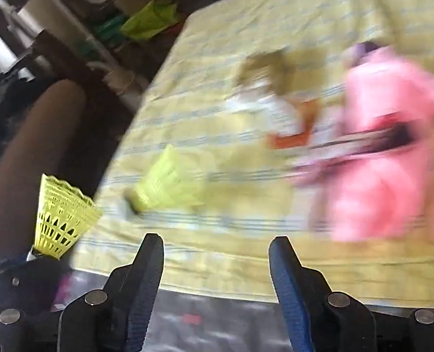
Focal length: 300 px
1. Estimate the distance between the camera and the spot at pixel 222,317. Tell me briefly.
The spot at pixel 222,317 sits about 21.4 cm away.
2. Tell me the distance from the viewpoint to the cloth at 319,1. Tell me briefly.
I'd estimate 37.6 cm.
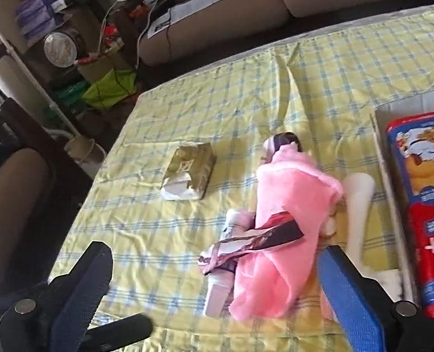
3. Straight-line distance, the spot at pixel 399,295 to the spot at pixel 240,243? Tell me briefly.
They're about 12.6 cm apart.
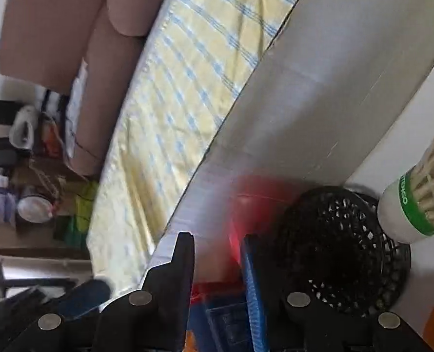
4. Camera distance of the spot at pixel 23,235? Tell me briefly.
169.7 cm from the camera.
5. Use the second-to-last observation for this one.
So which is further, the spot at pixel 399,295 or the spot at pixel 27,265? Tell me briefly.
The more distant is the spot at pixel 27,265.
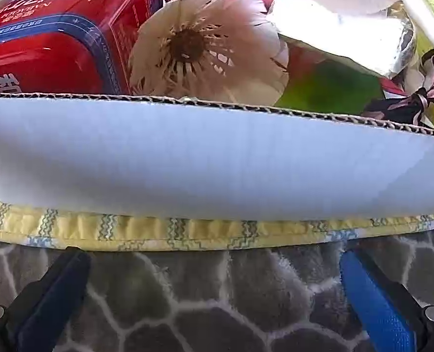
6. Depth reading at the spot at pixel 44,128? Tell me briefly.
Looks like 6.4 cm.
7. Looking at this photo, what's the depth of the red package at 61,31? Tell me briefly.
Close to 6.8 cm.
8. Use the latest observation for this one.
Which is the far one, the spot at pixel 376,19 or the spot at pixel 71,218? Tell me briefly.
I think the spot at pixel 71,218.
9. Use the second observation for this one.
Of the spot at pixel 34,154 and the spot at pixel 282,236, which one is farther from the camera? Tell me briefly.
The spot at pixel 34,154, by depth.
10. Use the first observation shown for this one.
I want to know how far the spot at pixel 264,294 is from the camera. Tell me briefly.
I'd estimate 20.7 cm.
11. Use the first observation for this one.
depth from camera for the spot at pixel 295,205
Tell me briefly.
Close to 23.5 cm.
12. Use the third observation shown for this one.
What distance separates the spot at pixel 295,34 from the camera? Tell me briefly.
About 8.0 cm from the camera.
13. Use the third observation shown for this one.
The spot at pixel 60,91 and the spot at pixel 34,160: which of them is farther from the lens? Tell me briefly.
I'd go with the spot at pixel 60,91.
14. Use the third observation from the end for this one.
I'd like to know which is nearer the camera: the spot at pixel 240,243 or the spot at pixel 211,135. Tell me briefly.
The nearer one is the spot at pixel 240,243.
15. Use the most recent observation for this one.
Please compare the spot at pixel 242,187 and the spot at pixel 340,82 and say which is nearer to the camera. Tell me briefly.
It looks like the spot at pixel 242,187 is nearer.
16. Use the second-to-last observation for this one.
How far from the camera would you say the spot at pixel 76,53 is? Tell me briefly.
About 128.6 cm from the camera.
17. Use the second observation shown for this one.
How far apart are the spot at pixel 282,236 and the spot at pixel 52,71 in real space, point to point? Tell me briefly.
Looks like 194.3 cm.
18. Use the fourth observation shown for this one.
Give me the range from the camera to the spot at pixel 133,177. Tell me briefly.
Estimated at 8.4 cm.
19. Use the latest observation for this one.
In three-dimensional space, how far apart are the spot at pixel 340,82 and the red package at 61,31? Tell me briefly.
11.0 cm or so.
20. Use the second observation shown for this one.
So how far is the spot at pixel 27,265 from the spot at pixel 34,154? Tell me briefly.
Roughly 35.6 cm.
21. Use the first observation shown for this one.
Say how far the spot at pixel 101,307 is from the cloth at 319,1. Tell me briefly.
About 46.3 cm apart.
